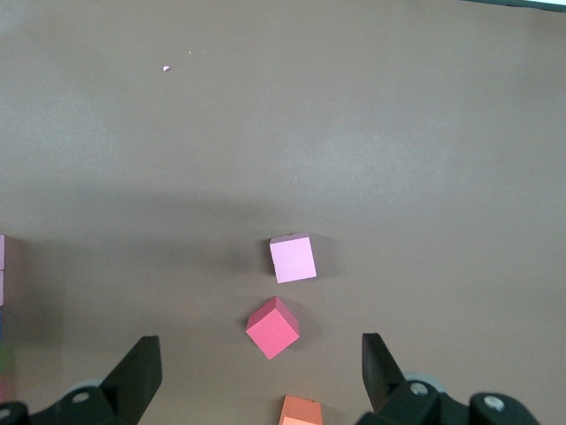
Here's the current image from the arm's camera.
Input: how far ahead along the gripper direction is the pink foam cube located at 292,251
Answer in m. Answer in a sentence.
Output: Projected onto the approach axis, the distance from the fingertips to the pink foam cube located at 292,251 comes to 0.342 meters.
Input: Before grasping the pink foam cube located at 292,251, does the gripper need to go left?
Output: No
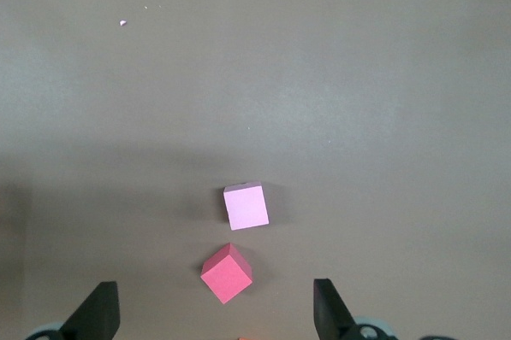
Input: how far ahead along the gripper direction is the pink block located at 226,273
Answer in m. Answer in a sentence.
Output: Projected onto the approach axis, the distance from the fingertips to the pink block located at 226,273 comes to 0.337 meters.
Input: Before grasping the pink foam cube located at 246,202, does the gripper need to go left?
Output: No
